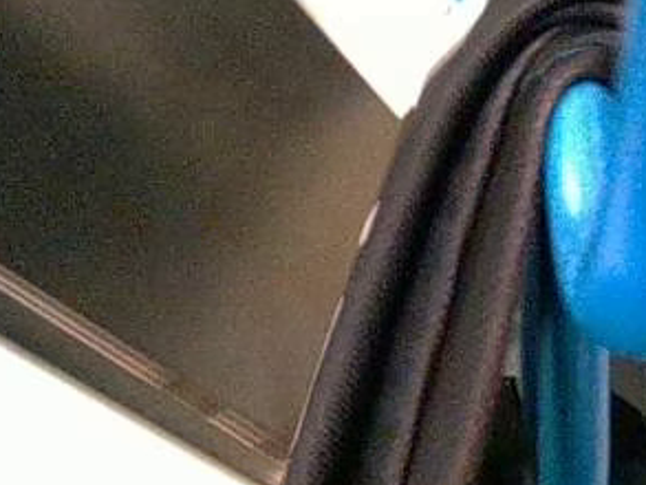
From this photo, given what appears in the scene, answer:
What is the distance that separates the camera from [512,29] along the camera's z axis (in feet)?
0.276

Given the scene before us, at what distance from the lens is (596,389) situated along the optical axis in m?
0.073

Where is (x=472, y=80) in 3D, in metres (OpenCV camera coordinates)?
(0.014, -0.015, 0.083)

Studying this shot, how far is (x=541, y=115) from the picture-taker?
0.255ft

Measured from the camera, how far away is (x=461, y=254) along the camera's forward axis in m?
0.079

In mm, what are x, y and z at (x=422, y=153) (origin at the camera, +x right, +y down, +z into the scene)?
(9, -8, 84)

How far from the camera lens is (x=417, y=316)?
0.079 m

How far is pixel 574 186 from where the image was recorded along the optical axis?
6.9cm

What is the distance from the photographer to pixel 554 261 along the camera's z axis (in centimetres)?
7.1

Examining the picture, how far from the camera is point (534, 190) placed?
0.247 ft

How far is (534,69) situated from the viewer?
8.2 centimetres

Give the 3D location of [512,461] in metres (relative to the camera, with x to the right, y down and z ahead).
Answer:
(0.017, 0.020, 0.080)

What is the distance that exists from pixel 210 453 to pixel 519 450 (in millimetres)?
1168
